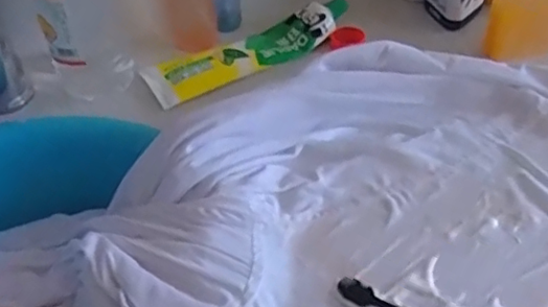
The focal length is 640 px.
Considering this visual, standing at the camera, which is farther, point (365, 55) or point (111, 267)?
point (365, 55)

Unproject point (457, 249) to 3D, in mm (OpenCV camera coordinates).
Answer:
(124, 65, 429)

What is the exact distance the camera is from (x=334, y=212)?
1.501 ft

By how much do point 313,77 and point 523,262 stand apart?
0.212m

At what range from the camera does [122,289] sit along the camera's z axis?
0.404m

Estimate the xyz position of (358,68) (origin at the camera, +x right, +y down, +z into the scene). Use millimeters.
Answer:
(70, -71, 526)

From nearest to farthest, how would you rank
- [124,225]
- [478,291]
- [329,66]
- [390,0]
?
1. [478,291]
2. [124,225]
3. [329,66]
4. [390,0]

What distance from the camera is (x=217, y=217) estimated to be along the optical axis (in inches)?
16.91

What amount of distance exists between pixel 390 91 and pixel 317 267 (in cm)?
17.9

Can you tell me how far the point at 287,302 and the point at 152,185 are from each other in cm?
14.1

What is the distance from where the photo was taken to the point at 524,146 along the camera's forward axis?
49.3 cm

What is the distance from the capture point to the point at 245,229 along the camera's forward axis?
1.410 feet

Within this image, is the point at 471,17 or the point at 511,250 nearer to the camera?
the point at 511,250

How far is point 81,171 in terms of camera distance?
572 millimetres

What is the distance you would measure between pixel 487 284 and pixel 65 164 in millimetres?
364

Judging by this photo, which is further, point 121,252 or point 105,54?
point 105,54

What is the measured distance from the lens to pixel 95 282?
0.417 meters

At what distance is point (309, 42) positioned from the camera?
0.603m

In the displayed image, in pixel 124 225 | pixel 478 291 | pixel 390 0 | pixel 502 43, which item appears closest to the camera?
pixel 478 291

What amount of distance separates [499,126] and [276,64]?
0.204 m

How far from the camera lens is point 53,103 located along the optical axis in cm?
57.9

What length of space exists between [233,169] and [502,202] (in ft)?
0.645

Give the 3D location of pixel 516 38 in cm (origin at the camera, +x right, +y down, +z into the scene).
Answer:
(22.3, -10.6, 57.6)
